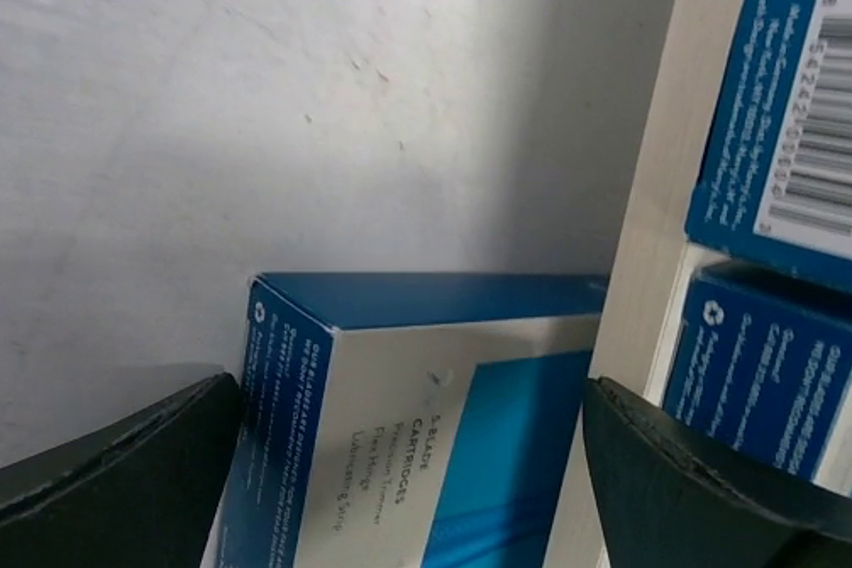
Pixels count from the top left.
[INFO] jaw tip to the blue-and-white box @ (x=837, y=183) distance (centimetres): 9.1
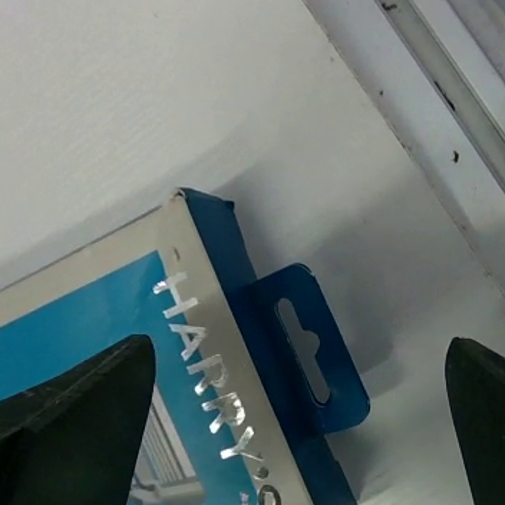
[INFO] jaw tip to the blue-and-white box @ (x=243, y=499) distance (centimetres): 5.0
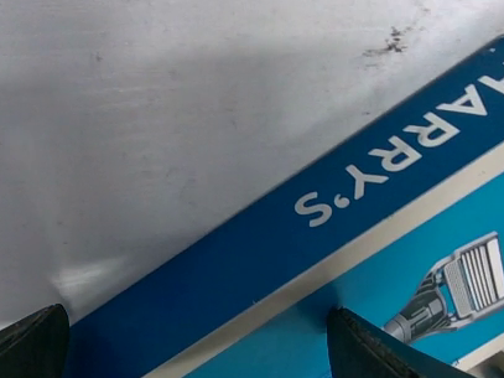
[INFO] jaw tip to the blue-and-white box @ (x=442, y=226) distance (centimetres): 7.5
